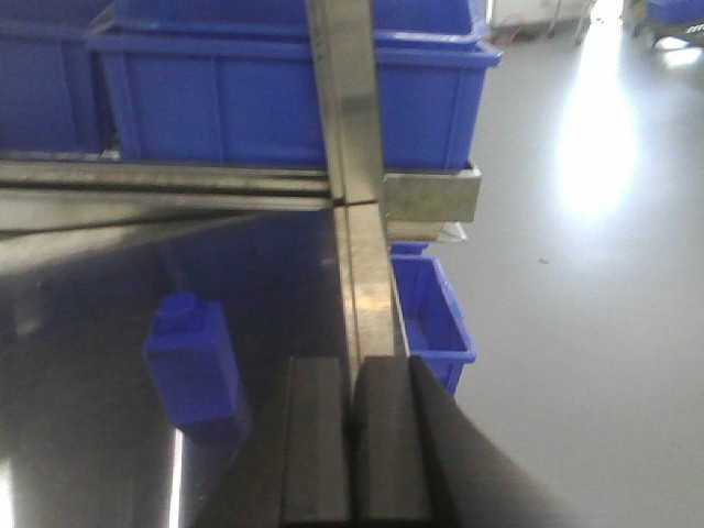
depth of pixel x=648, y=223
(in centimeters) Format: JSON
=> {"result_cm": 174.5}
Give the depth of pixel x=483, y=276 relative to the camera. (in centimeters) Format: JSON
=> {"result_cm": 159.6}
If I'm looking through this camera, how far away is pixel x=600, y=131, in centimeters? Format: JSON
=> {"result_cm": 240.3}
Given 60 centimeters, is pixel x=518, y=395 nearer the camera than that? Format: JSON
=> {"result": false}
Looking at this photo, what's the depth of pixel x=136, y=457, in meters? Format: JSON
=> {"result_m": 0.345}
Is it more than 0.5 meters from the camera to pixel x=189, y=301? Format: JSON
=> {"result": false}
